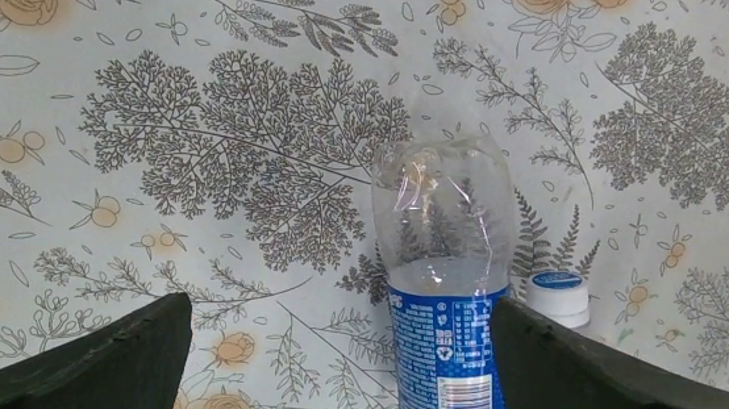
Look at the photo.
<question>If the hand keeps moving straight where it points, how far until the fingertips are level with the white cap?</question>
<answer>62 millimetres</answer>
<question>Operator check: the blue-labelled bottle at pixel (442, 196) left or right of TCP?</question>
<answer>right</answer>
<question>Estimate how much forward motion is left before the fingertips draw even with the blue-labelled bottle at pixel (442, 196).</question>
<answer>112 millimetres</answer>
